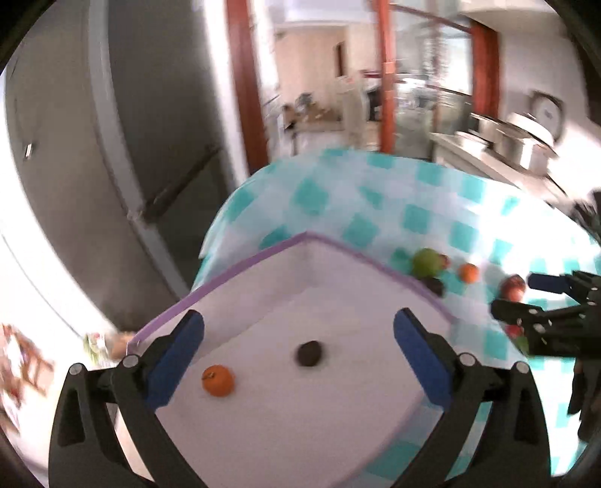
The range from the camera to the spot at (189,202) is 0.688 m.
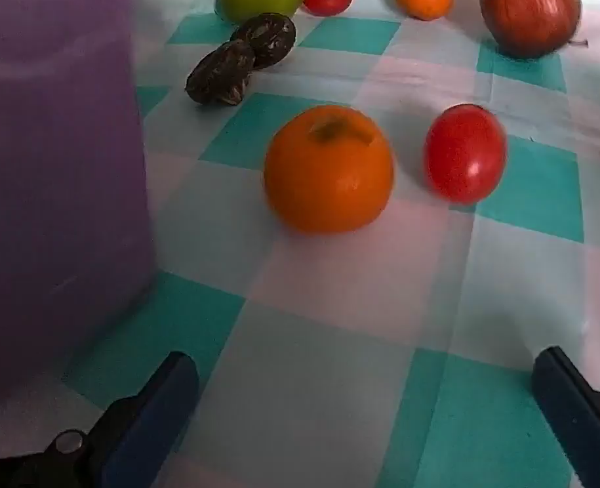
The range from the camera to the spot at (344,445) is 0.102 m.
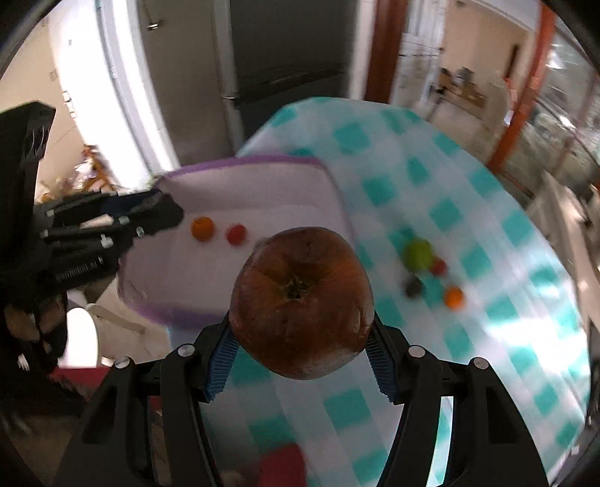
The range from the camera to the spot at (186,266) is 0.376 m.
